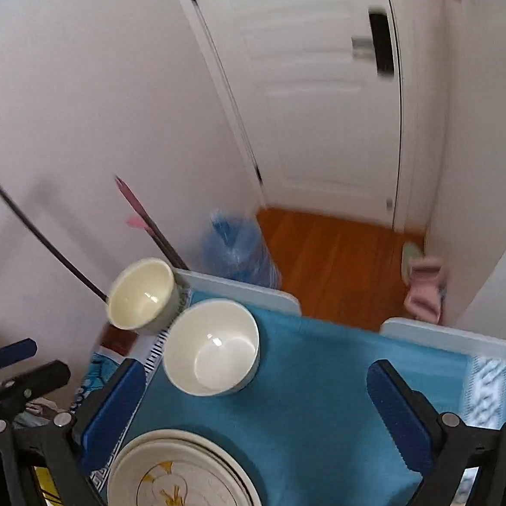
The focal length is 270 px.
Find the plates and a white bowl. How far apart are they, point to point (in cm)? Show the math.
Plates: at (185, 493), depth: about 22.4 cm
White bowl: at (211, 346), depth: about 32.8 cm
Offset across the image: about 15.6 cm
Depth offset = 32.8 - 22.4 = 10.4 cm
Straight-line distance = sqrt(offset across the image^2 + depth offset^2) = sqrt(15.6^2 + 10.4^2) = 18.7 cm
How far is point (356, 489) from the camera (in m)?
0.197
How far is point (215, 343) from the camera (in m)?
0.330
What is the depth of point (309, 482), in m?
0.215
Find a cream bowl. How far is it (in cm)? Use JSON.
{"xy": [142, 295], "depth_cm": 39.4}
